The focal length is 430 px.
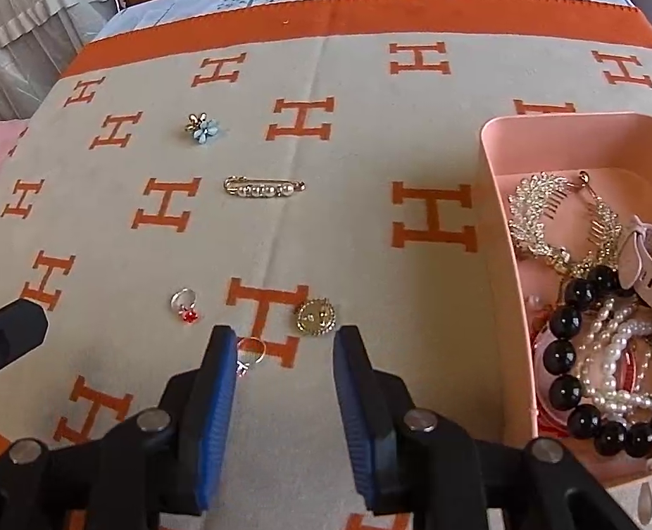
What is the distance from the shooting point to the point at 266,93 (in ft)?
1.023

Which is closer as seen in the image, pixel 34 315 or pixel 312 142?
pixel 34 315

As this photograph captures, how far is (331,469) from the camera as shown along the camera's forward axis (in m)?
0.178

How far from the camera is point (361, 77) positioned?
0.301 metres

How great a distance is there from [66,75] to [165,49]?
0.154 meters

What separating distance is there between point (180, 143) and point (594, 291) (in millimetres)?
288

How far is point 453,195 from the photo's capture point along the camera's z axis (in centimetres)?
23.5

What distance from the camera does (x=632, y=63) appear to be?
25.9 centimetres

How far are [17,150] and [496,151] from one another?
0.453 metres

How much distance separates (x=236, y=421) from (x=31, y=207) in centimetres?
27.1

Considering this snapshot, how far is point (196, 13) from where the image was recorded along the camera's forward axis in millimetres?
422

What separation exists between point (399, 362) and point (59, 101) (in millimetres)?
446

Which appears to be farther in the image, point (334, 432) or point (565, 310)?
point (334, 432)

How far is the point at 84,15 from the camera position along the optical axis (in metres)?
0.960

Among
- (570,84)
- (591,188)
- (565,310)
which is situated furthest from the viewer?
(570,84)

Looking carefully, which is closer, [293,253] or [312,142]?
[293,253]

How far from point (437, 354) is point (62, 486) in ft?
0.550

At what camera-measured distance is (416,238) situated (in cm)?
22.7

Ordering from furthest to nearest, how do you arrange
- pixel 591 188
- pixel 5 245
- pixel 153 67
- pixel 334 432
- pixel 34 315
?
pixel 153 67, pixel 5 245, pixel 591 188, pixel 334 432, pixel 34 315

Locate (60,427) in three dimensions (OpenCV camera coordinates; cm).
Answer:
(-15.3, 10.1, 20.7)

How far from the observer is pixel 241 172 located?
10.83 inches

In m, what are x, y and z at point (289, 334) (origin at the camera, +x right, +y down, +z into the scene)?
(-0.018, 0.035, 0.214)

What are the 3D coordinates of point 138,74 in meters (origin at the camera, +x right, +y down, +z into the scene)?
(-0.188, -0.192, 0.376)
